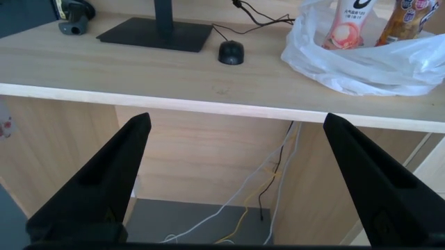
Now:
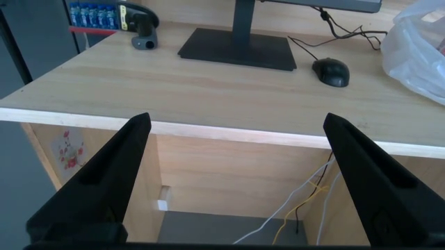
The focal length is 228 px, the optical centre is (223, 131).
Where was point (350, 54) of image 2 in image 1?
[271, 41]
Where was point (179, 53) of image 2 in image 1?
[98, 37]
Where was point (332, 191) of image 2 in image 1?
[285, 177]
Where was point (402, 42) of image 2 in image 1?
[295, 26]
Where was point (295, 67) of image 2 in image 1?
[200, 48]
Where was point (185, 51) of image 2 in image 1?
[106, 36]
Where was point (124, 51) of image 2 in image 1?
[50, 36]
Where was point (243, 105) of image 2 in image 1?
[125, 76]
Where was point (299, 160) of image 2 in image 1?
[254, 148]
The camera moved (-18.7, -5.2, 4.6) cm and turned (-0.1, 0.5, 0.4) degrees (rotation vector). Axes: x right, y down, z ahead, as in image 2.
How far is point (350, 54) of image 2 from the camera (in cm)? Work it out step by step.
In image 1: (271, 41)
Lens distortion: small
With the camera's turn undone = (271, 41) rotated by (0.1, -0.5, -0.4) degrees = (268, 40)
Shift in x = 268 - 350 = -82 px
Pixels from centre = 268 - 223 = 45 px
Depth = (focal length × move right - pixels from centre × move ahead) / shift = (228 × (-18.7) - 45 × 4.6) / (-82) = (-4263.6 - 207) / (-82) = -4470.6 / (-82) = 54.5 cm
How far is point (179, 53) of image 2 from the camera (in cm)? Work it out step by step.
In image 1: (98, 37)
Lens distortion: small
With the camera's turn undone = (98, 37) rotated by (0.1, -0.5, -0.4) degrees = (95, 37)
Shift in x = 95 - 179 = -84 px
Pixels from centre = 95 - 223 = -128 px
Depth = (focal length × move right - pixels from centre × move ahead) / shift = (228 × (-18.7) - (-128) × 4.6) / (-84) = (-4263.6 - (-588.8)) / (-84) = -3674.8 / (-84) = 43.7 cm
